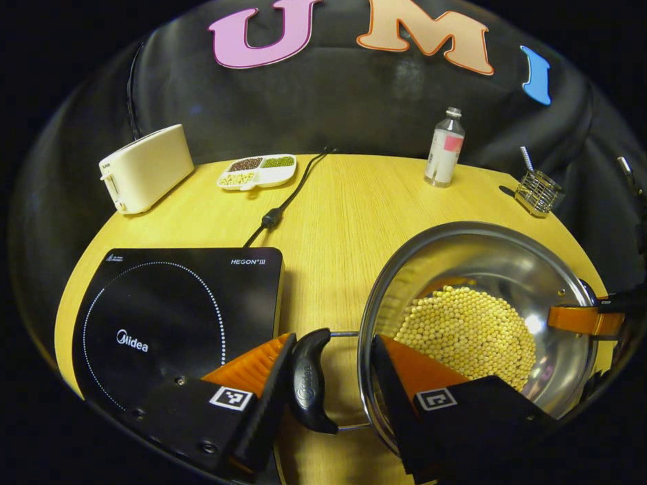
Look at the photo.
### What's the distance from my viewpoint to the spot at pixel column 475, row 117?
Approximately 36.8 centimetres.

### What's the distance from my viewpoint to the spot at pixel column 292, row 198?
Approximately 34.8 centimetres.

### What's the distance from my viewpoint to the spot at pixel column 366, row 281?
Approximately 22.2 centimetres.

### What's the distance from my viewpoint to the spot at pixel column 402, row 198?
Approximately 34.6 centimetres.

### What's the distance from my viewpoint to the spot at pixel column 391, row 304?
Approximately 15.8 centimetres.

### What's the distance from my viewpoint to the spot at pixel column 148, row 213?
Approximately 36.0 centimetres.

